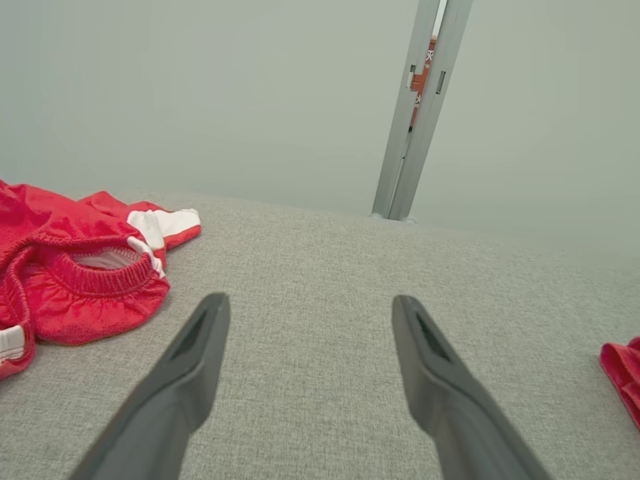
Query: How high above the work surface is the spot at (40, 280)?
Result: 17mm
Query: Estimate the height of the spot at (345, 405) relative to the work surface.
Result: 0mm
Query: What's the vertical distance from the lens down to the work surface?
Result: 187mm
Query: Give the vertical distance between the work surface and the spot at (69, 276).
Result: 26mm
